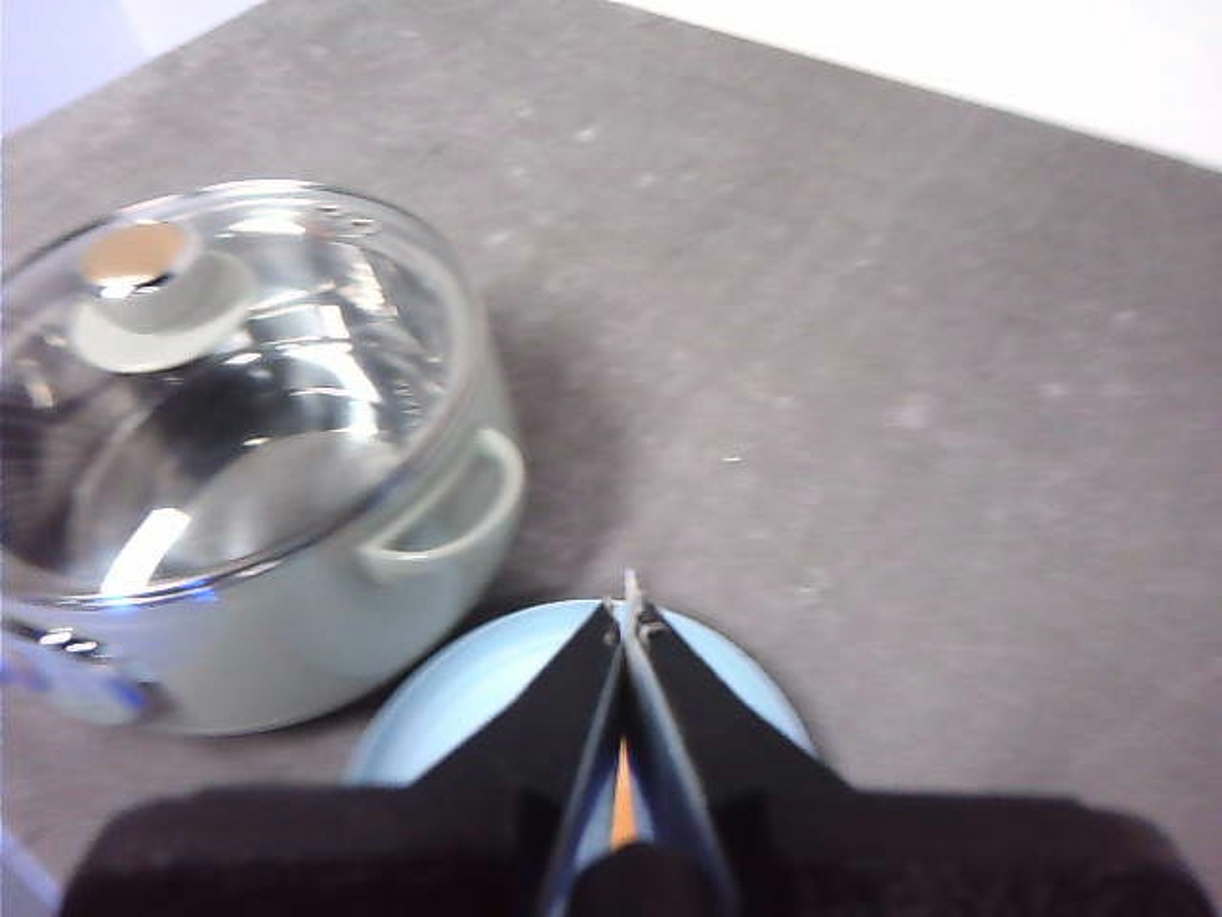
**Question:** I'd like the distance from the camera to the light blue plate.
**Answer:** around 400 millimetres

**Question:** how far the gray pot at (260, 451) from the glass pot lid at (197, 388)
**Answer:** around 46 millimetres

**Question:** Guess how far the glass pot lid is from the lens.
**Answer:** around 462 millimetres

